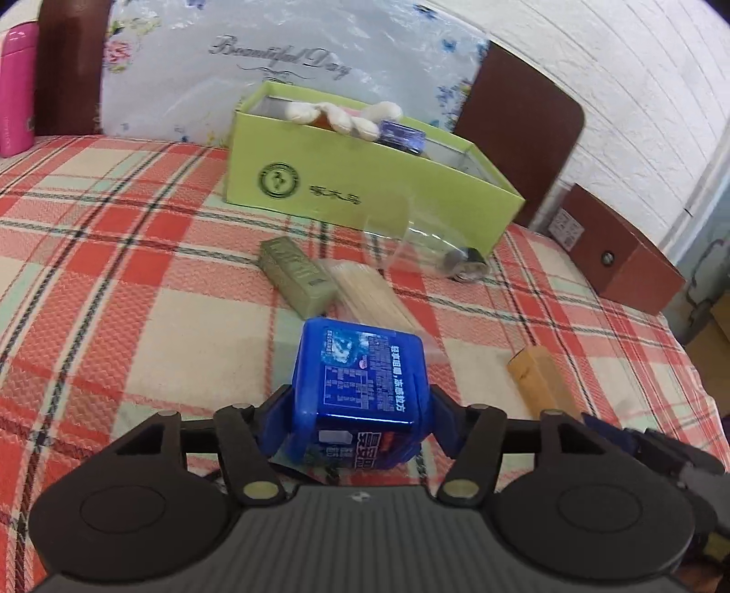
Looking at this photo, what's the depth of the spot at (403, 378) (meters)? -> Somewhere near 0.133 meters.
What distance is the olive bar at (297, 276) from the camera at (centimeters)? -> Depth: 21.0 centimeters.
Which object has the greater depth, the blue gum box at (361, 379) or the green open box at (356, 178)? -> Probably the green open box.
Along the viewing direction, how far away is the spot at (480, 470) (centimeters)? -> Estimated at 6.4 centimeters.
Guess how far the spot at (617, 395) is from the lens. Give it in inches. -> Somewhere near 11.3 inches.
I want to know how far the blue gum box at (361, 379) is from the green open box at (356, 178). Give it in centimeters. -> Somewhere around 20.0 centimeters.
